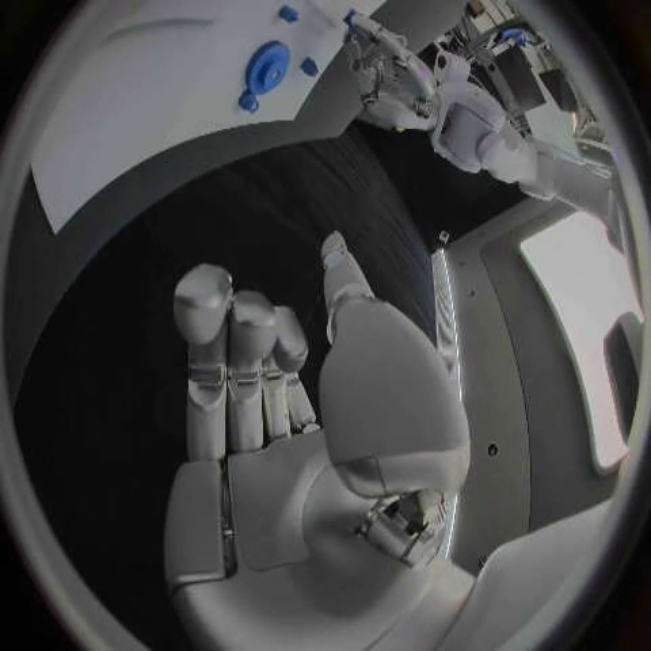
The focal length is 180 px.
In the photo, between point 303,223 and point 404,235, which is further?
point 404,235

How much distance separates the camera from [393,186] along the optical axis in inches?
85.26

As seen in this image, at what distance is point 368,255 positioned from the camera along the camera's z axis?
46.96 inches

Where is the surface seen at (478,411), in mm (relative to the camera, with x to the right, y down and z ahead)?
(1315, 574, 1113)

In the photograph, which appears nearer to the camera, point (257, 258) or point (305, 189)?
point (257, 258)

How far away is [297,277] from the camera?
2.549 feet

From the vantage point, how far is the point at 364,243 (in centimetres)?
120.1

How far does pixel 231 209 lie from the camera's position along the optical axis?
25.32 inches

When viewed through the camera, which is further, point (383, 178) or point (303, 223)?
point (383, 178)

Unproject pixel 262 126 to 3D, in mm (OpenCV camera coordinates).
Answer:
(-99, -275, 234)

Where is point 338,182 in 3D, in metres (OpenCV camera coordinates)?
(0.138, -0.865, 1.212)

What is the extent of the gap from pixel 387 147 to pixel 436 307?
5.834 ft

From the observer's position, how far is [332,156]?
50.40 inches

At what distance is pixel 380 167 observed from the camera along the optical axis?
2026 millimetres

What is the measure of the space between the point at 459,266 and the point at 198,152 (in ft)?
8.824

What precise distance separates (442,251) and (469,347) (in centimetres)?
145.9

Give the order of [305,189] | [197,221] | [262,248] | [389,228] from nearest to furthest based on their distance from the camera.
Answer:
[197,221] → [262,248] → [305,189] → [389,228]

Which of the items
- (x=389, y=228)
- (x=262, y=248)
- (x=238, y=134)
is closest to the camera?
(x=238, y=134)

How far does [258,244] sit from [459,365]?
185.8 centimetres

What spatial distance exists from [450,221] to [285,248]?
257.4 cm

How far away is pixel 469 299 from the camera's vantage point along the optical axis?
1621 mm

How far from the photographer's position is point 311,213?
937mm

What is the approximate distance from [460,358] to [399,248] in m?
1.059
